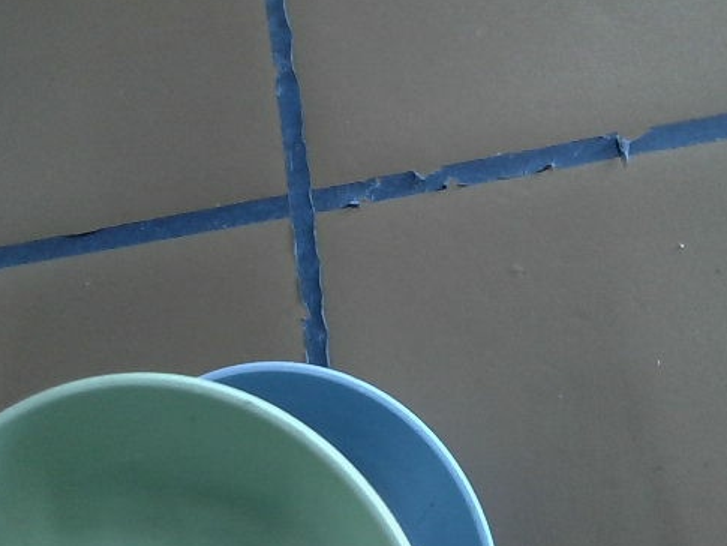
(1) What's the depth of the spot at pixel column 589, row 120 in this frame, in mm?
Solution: About 271 mm from the camera.
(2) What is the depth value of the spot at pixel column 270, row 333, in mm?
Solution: The depth is 279 mm.
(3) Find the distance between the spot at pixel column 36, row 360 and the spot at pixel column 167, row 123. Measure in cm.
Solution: Estimated: 11.6 cm.
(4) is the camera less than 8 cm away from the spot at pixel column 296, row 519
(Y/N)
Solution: N.
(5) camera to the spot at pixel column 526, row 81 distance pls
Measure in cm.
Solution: Estimated at 27.9 cm.
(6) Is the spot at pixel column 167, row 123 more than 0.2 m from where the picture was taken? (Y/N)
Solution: Y.
